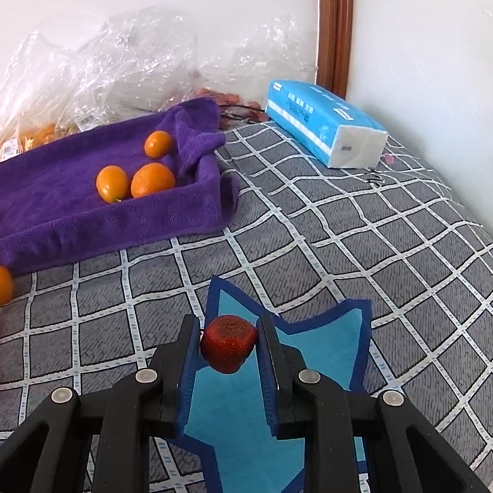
**Question:** A robot must accept the correct claim about distance to the camera. Which does it accept: the oval orange fruit seen at (153,178) is nearer or the red strawberry seen at (228,337) is nearer?
**Answer:** the red strawberry is nearer

**Question:** A person stands across from the camera looking straight at it. To that person, is the blue tissue pack on the right or left side of the oval orange fruit seen at (153,178)?
**Answer:** left

**Question:** Scrolling through this picture from its upper end, which of the red strawberry seen at (228,337) or the oval orange fruit seen at (153,178) do you come across first?
**Answer:** the oval orange fruit

**Question:** If some code reports x(the red strawberry seen at (228,337)) < x(the blue tissue pack) for this photo, which way across the image, right or left, does its x-axis run?
**Answer:** right

**Question:** Suppose each object is pasted where the other one was. Is the oval orange fruit seen at (153,178) now to the left or right of the red strawberry seen at (228,337)?
**Answer:** right

